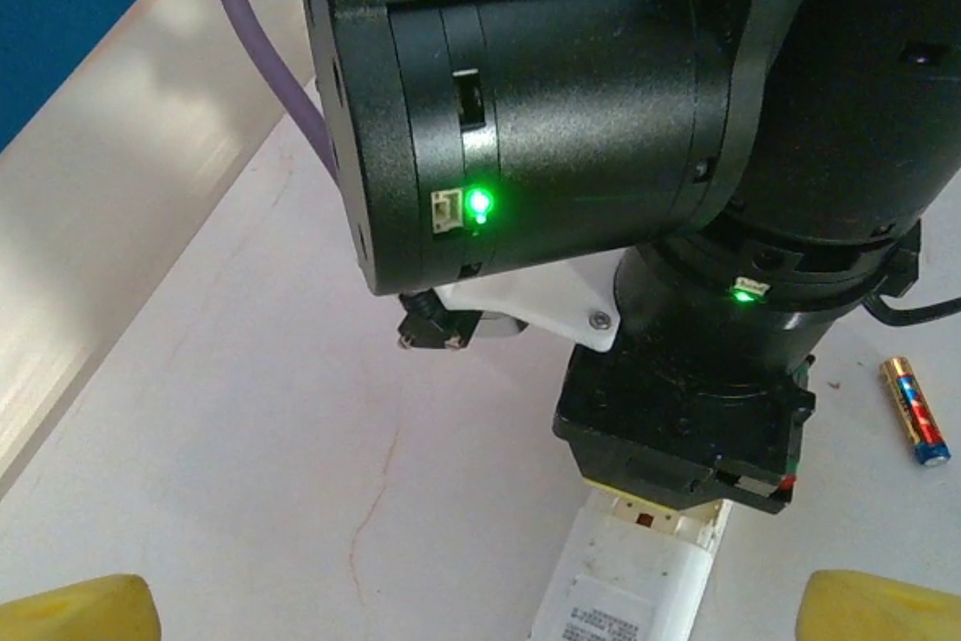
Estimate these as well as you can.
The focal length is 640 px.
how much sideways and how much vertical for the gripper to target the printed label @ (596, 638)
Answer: 4.6 centimeters right and 12.2 centimeters down, then it's aligned.
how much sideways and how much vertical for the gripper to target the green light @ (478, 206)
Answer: 0.0 centimeters right and 5.3 centimeters up, then it's aligned.
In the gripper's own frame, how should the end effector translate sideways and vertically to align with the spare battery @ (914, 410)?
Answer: The in-plane displacement from the gripper axis to the spare battery @ (914, 410) amounts to 16.4 centimeters right and 4.4 centimeters down.
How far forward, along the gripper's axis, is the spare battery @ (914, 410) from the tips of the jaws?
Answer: 13.8 centimeters in the pointing direction.
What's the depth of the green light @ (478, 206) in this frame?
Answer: The camera is 9.2 centimeters from the green light @ (478, 206).
